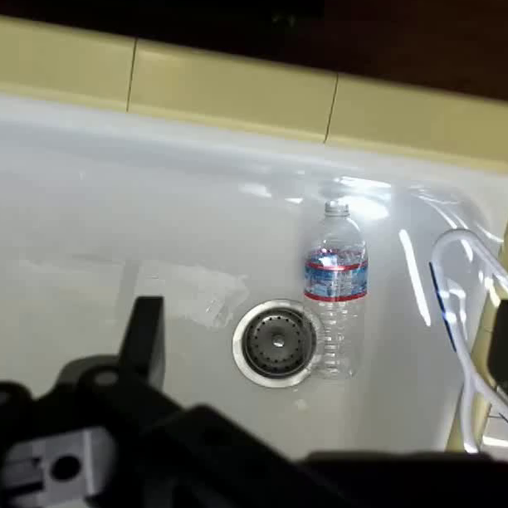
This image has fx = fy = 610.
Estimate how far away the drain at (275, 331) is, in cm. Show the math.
True span ~ 11.0 cm
Edge pixels: (275, 300), (275, 387)
Span in the image = 387 - 300 = 87 px
Depth = focal length * true span / span in the image = 610 * 11.0 / 87 = 77.1 cm
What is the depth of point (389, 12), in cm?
134.5
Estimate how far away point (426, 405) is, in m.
0.612
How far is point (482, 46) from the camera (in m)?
1.364
